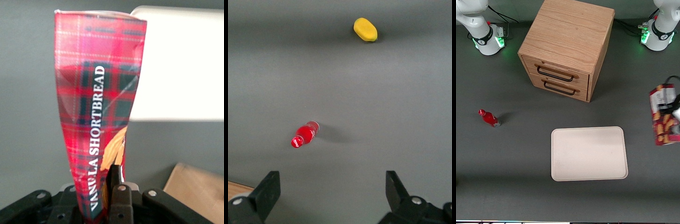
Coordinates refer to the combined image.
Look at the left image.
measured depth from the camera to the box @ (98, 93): 7.7cm
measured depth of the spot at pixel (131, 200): 10.2cm
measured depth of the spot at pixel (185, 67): 46.4cm
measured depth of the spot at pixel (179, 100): 48.6cm
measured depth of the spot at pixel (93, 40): 7.2cm
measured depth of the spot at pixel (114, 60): 7.5cm
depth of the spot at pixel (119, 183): 12.3cm
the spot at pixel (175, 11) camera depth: 42.5cm
